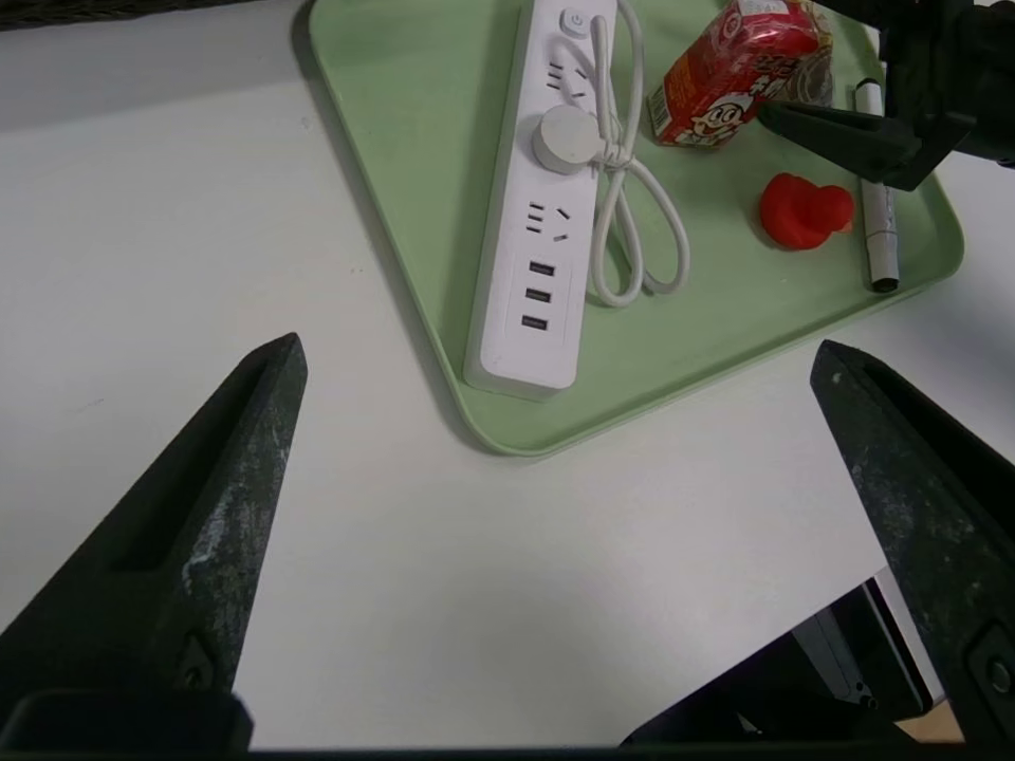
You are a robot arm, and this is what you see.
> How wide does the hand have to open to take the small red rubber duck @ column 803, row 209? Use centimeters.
It measures about 5.2 cm.
